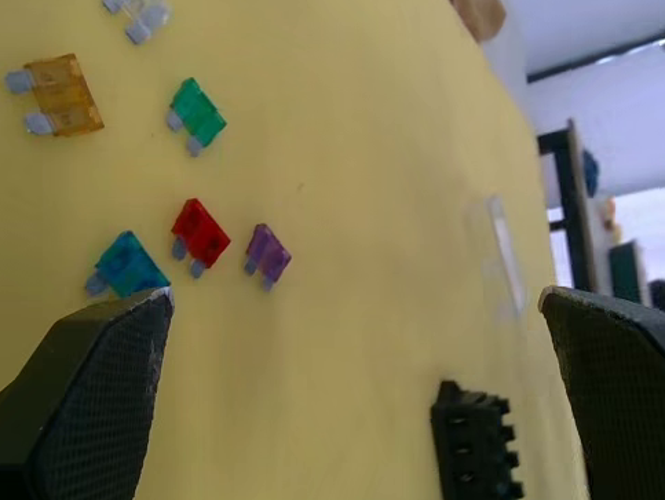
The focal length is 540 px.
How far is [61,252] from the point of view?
0.416 feet

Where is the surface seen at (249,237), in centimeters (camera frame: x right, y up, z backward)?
(-2.9, 0.4, -19.0)

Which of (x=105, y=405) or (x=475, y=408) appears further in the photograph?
(x=475, y=408)

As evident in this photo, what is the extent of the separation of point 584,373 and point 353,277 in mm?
159

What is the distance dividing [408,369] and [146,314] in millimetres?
202

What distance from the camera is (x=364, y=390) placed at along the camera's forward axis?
233 millimetres

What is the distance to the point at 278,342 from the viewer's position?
0.191 m

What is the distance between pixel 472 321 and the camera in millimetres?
370

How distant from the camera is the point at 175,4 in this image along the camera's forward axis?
180 millimetres

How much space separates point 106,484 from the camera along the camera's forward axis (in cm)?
7.0

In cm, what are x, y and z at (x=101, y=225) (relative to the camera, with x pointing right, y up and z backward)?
(-6.0, 0.6, -13.8)

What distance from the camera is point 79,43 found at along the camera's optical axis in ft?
0.470

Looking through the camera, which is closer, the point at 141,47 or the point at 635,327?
the point at 635,327

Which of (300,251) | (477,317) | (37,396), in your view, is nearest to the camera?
(37,396)

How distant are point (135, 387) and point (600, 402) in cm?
7.1

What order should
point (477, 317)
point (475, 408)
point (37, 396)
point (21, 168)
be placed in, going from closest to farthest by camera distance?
point (37, 396) → point (21, 168) → point (475, 408) → point (477, 317)

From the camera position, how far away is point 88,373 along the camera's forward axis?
0.066m

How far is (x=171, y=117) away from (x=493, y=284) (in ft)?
1.056

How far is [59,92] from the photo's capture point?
130mm

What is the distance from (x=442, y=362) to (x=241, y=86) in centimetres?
19.1

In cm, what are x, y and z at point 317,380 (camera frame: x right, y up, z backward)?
(-0.6, -5.0, -20.6)

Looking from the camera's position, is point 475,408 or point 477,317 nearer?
point 475,408
